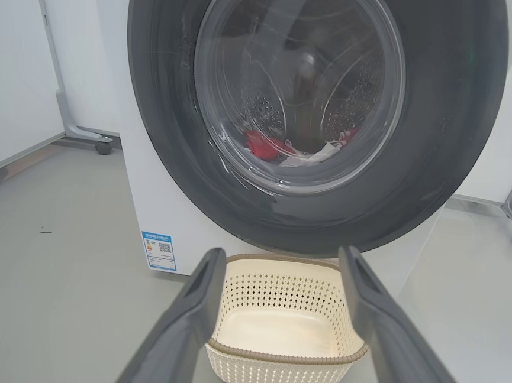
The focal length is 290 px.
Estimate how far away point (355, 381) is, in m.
0.529
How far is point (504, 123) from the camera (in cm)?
96.1
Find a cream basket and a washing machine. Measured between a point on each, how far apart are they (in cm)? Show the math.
Cream basket: pixel (286, 345), depth ≈ 57.2 cm
Washing machine: pixel (308, 104), depth ≈ 50.4 cm
Offset across the image ≈ 45.2 cm
Depth offset = 57.2 - 50.4 = 6.8 cm
Distance = √(offset across the image² + depth offset²) = √(45.2² + 6.8²) = 45.7 cm
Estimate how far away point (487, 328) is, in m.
0.679
